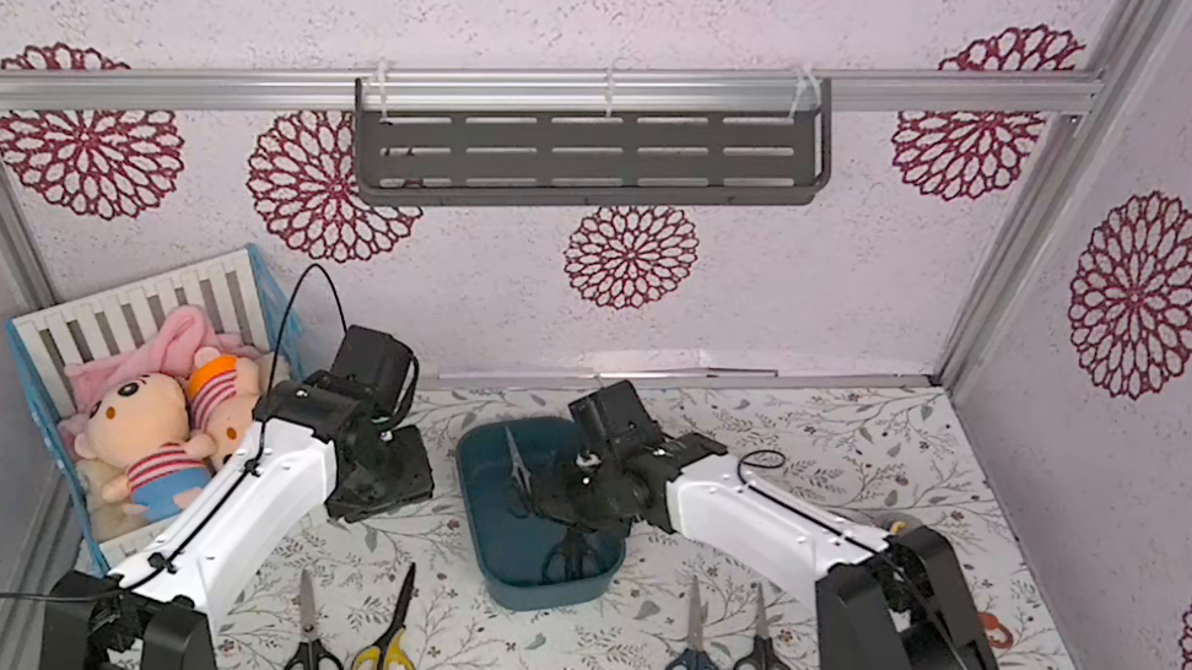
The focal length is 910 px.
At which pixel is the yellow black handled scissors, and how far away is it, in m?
(386, 668), 0.967 m
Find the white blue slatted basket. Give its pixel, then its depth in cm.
(140, 389), 99.5 cm
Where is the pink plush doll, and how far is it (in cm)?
(128, 412), 98.5 cm
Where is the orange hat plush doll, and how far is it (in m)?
(224, 390), 1.042 m
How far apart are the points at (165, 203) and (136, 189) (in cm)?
3.4
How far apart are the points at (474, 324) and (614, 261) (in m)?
0.202
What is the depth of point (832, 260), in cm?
117.1
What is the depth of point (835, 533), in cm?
61.3
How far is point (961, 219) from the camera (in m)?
1.120
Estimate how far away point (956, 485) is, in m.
1.134
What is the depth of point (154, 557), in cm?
53.9
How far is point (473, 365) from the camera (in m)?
1.292
